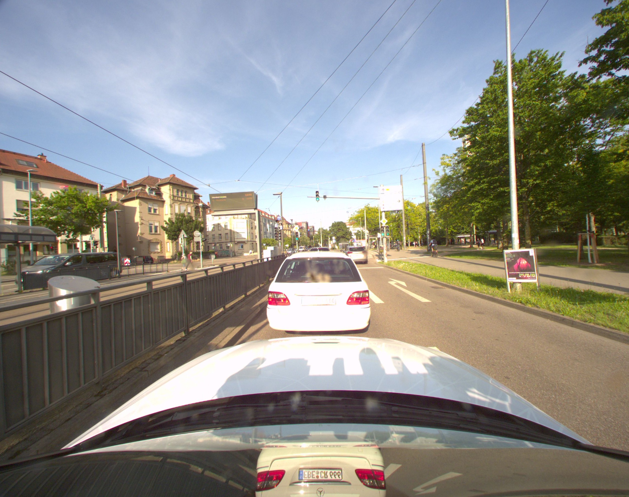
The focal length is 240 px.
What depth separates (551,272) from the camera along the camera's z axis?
353 inches

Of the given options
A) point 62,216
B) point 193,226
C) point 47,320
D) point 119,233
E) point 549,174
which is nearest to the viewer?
point 47,320

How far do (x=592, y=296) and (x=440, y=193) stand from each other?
17646mm

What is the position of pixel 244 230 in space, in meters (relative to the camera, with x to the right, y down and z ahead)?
(-23.94, -5.28, 75.30)

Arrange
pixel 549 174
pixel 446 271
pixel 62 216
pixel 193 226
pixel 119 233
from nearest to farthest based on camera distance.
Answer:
1. pixel 446 271
2. pixel 549 174
3. pixel 62 216
4. pixel 193 226
5. pixel 119 233

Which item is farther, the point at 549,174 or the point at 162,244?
the point at 162,244

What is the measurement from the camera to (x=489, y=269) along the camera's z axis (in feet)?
36.6

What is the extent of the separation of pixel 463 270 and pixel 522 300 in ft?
20.4

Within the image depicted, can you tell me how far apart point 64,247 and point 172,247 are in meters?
15.5

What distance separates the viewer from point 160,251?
47054mm

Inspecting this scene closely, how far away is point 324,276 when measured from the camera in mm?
3677

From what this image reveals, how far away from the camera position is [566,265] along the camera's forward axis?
1023 centimetres

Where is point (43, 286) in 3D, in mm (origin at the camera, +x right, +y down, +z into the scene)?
(-13717, 1937, 11712)

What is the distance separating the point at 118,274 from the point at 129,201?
126ft

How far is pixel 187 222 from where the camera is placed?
137ft

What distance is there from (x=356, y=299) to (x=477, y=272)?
27.9 feet

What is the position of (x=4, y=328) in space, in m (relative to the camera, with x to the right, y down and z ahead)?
(-7.31, 1.87, 5.47)

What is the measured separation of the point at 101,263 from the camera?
16643mm

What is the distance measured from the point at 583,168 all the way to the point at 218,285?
16.2 metres

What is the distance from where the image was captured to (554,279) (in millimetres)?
7657

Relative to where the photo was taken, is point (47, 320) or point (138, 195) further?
point (138, 195)

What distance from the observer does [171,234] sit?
1591 inches

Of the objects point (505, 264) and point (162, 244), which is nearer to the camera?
point (505, 264)
